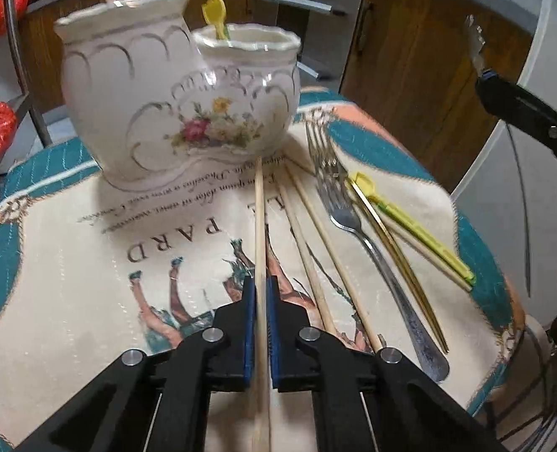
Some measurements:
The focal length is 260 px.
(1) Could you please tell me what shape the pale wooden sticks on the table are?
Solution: They are long, thin and straight.
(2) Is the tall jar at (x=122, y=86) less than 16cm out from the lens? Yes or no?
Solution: Yes
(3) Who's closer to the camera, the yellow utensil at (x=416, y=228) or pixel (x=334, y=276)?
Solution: pixel (x=334, y=276)
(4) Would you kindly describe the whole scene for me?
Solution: A table with a cream, patterned covering and teal edging holds white containers with scalloped rims, one of them decorated with flowers. A metal fork, thin wooden sticks and a yellow-green utensil lie on it. Dark gripper parts show in the foreground, with brown and grey surfaces in the background.
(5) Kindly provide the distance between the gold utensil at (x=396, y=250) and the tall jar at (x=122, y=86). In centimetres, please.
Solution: 19.8
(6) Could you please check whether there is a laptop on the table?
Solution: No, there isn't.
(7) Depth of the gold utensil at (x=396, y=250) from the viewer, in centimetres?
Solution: 17.0
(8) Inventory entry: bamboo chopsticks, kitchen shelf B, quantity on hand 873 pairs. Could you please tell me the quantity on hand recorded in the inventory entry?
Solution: 873 pairs
